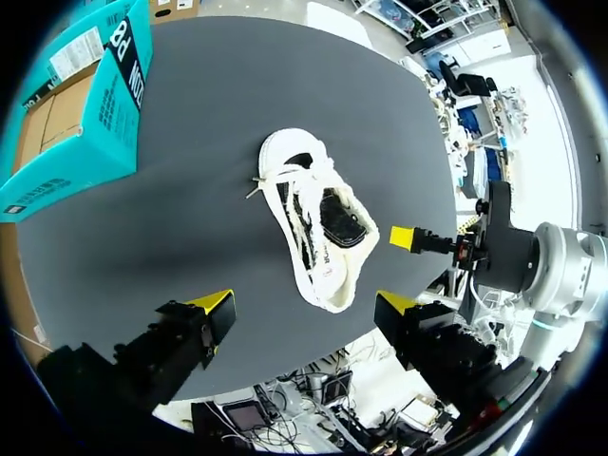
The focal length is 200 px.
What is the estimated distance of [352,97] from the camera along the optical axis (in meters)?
0.341

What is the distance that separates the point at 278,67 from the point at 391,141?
279 mm

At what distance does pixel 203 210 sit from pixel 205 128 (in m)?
0.112

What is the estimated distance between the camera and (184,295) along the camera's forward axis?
0.709 ft

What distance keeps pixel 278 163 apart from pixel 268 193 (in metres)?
0.045

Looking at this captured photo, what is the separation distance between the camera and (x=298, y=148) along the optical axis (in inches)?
9.06

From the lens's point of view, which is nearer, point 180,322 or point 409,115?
point 180,322

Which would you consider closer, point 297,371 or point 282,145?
point 282,145

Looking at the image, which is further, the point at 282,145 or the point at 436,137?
the point at 436,137

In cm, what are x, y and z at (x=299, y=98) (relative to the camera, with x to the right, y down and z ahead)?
(-1.0, -20.8, 28.7)

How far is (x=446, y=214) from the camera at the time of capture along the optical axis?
521mm

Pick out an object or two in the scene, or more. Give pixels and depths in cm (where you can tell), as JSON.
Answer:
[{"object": "shoebox", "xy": [71, 109]}, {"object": "sneaker", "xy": [318, 223], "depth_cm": 20.1}]

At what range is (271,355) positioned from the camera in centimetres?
27.1

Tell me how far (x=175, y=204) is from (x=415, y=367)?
27.3 centimetres

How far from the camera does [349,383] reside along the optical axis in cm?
88.3

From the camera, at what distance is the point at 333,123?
1.043 ft

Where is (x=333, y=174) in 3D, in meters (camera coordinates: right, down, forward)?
(0.032, -0.056, 0.224)

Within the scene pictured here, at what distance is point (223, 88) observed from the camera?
0.231 metres
